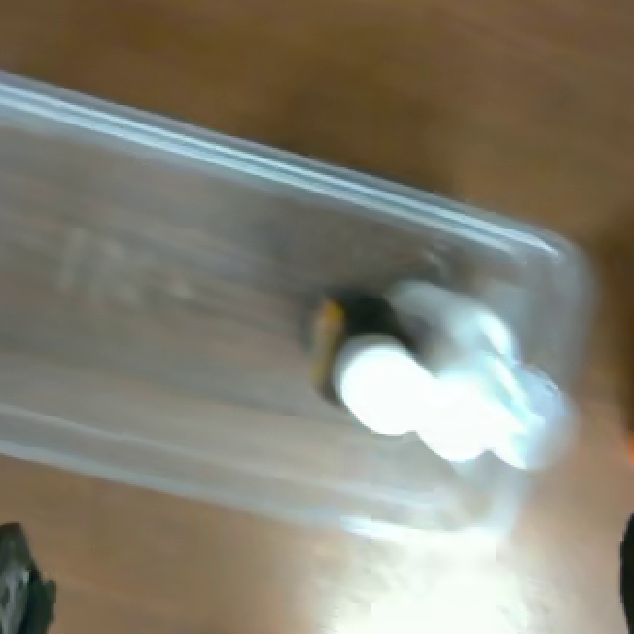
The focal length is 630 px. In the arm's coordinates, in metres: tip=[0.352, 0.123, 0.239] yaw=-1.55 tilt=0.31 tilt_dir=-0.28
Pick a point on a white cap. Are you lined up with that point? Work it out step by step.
White cap: at (366, 360)
Where the gripper would land: (261, 334)
Offset right in the picture ≈ 0.033 m
Offset up in the picture ≈ 0.007 m (as if seen from straight overhead; perspective puts the point's pixel below the landing spot)
Picture right, in the arm's axes = (cos(yaw), sin(yaw)) = (cos(-1.55), sin(-1.55)) = (0.021, -1.000)
Picture up, in the arm's axes = (-sin(yaw), cos(yaw)) = (1.000, 0.021)
Move = offset right * picture right + offset up * picture up = 0.033 * (0.021, -1.000) + 0.007 * (1.000, 0.021) = (0.008, -0.033) m
New position = tip + move = (0.352, 0.123) + (0.008, -0.033) = (0.360, 0.090) m
Distance to move = sqrt(0.008^2 + (-0.033)^2) = 0.034 m
Lined up (within 0.02 m)? 0.034 >= 0.02, so no
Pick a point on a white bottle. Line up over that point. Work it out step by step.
White bottle: at (477, 401)
Where the gripper would land: (261, 334)
Offset right in the picture ≈ 0.074 m
Offset up in the picture ≈ -0.008 m
Picture right, in the arm's axes = (cos(yaw), sin(yaw)) = (cos(-1.55), sin(-1.55)) = (0.021, -1.000)
Picture up, in the arm's axes = (-sin(yaw), cos(yaw)) = (1.000, 0.021)
Move = offset right * picture right + offset up * picture up = 0.074 * (0.021, -1.000) + (-0.008) * (1.000, 0.021) = (-0.006, -0.074) m
New position = tip + move = (0.352, 0.123) + (-0.006, -0.074) = (0.346, 0.049) m
Distance to move = sqrt((-0.006)^2 + (-0.074)^2) = 0.074 m
Lined up before moving (within 0.02 m)? 0.074 >= 0.02, so no
